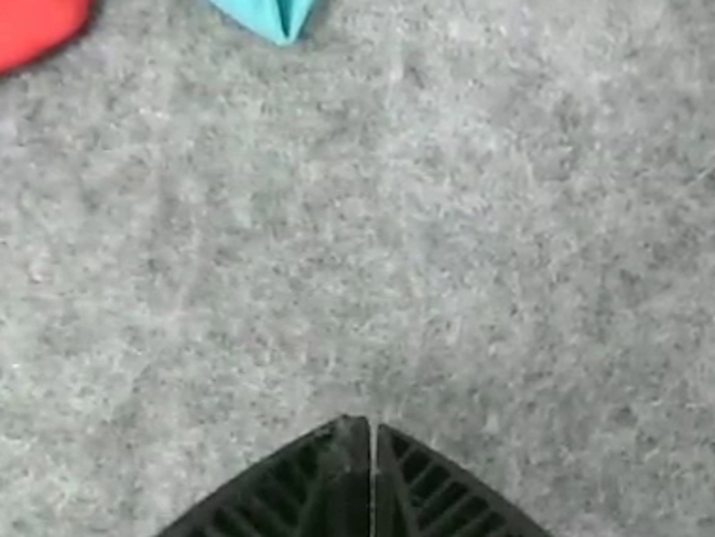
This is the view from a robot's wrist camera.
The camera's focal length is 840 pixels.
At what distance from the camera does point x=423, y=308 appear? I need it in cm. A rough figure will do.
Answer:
14
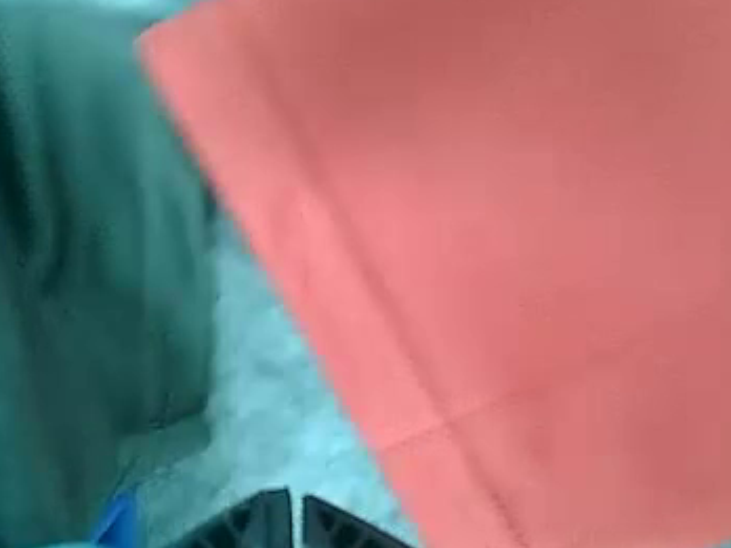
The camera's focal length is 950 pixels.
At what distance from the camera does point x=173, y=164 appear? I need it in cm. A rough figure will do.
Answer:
19
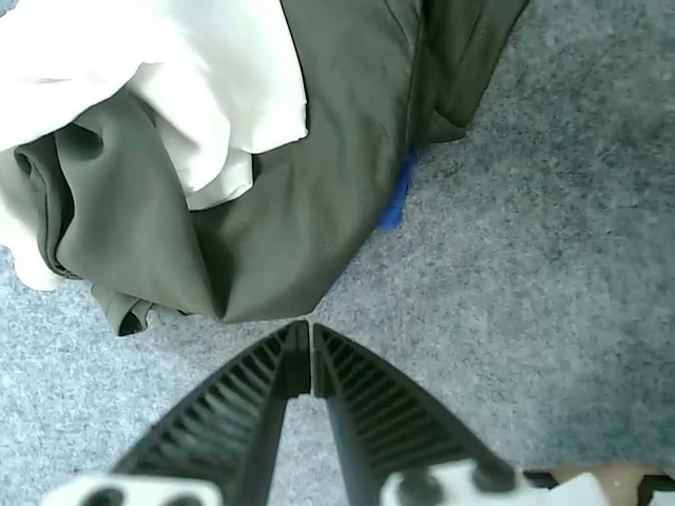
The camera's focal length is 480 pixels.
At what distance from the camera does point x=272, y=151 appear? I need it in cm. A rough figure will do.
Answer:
21
